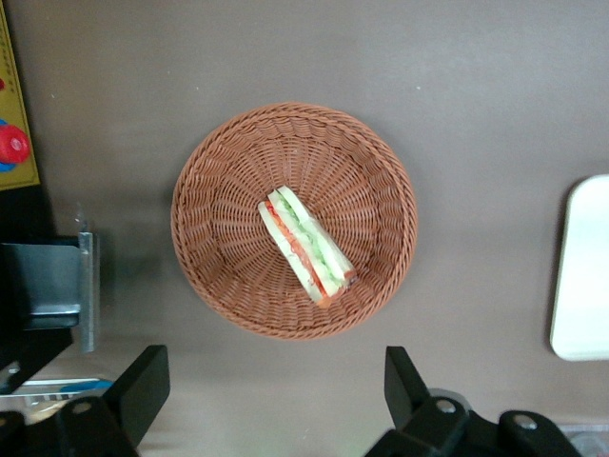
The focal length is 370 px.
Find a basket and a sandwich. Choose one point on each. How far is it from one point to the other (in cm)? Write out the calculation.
Basket: at (314, 149), depth ≈ 44.9 cm
Sandwich: at (324, 271), depth ≈ 39.2 cm
Gap across the image ≈ 14.3 cm
Depth gap = 44.9 − 39.2 = 5.7 cm
Total distance = √(gap across the image² + depth gap²) = √(14.3² + 5.7²) = 15.4 cm
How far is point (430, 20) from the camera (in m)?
0.416
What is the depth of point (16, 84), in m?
0.429
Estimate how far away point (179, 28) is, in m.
0.427
